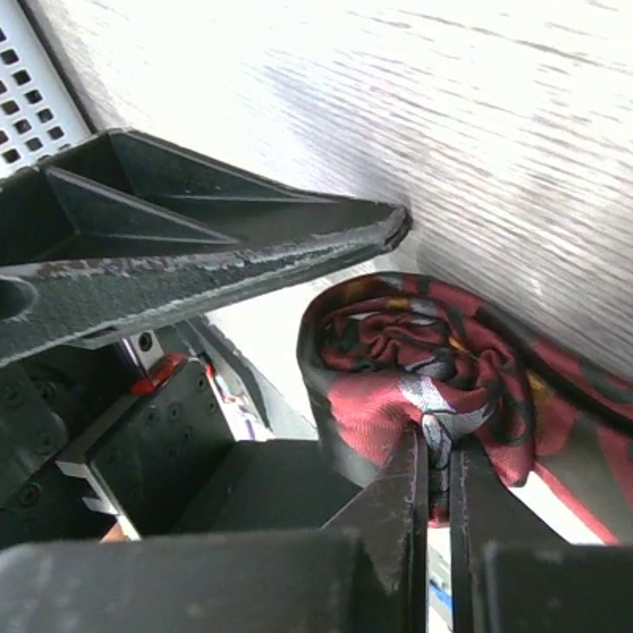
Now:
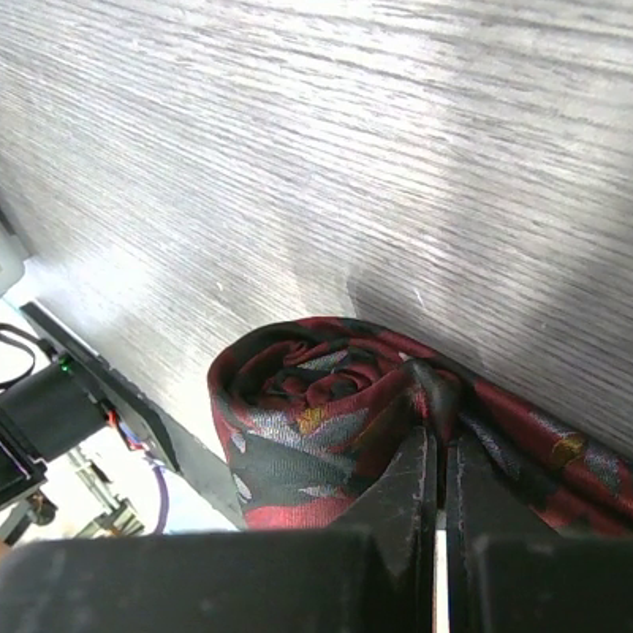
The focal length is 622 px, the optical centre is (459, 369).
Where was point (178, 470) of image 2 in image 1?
[267, 426]
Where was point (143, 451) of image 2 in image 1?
[236, 405]
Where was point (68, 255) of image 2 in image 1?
hidden
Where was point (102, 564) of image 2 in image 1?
on the gripper
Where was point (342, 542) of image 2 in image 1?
on the gripper
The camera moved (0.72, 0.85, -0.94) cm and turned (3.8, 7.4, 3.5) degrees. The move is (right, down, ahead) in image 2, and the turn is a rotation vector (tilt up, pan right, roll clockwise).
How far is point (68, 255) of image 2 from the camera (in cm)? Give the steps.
Match in image 1: hidden, so can't triangulate
Depth ≈ 33.0 cm
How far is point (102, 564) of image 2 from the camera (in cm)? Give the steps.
Match in image 1: it moves with the camera, so can't triangulate
Depth ≈ 3.4 cm
